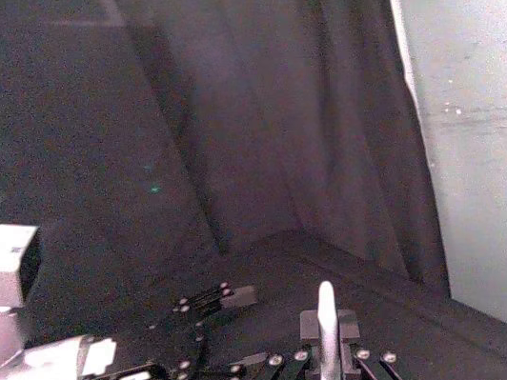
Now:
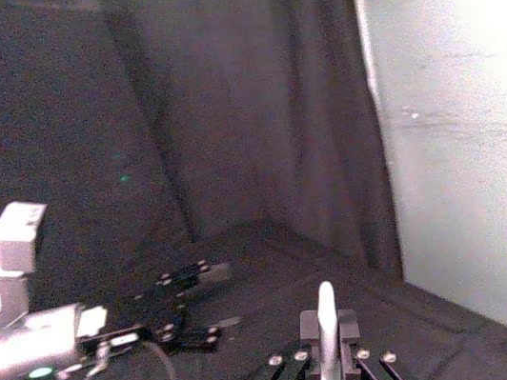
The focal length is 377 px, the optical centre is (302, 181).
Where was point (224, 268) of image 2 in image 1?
[250, 291]
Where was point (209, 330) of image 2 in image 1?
[231, 369]
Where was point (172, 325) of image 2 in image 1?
[188, 362]
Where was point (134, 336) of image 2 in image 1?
[146, 375]
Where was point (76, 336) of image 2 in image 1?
[81, 375]
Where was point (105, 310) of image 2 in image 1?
[114, 344]
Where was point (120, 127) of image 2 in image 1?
[144, 137]
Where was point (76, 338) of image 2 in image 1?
[80, 378]
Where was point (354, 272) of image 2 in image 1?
[396, 290]
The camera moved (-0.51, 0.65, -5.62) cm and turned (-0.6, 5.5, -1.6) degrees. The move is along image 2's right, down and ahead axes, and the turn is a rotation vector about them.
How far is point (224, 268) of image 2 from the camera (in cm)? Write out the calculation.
In image 1: (250, 291)
Lens distortion: small
Corrected for the turn = (250, 291) rotated by (0.6, -5.5, 1.6) degrees = (210, 287)
Disparity in y = 287 - 268 = 19 px
Pixels from centre = 287 - 181 = 106 px
Depth = (focal length · move down - pixels from centre · move ahead) / disparity = (377 · 0.65 - 106 · (-5.62)) / 19 = (245.05 - (-595.72)) / 19 = 840.77 / 19 = 44.3 cm
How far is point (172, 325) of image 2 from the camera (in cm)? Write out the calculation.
In image 1: (188, 362)
Lens distortion: small
Corrected for the turn = (188, 362) rotated by (0.6, -5.5, 1.6) degrees = (143, 360)
Disparity in y = 360 - 325 = 35 px
Pixels from centre = 360 - 181 = 179 px
Depth = (focal length · move down - pixels from centre · move ahead) / disparity = (377 · 0.65 - 179 · (-5.62)) / 35 = (245.05 - (-1005.98)) / 35 = 1251.03 / 35 = 35.7 cm
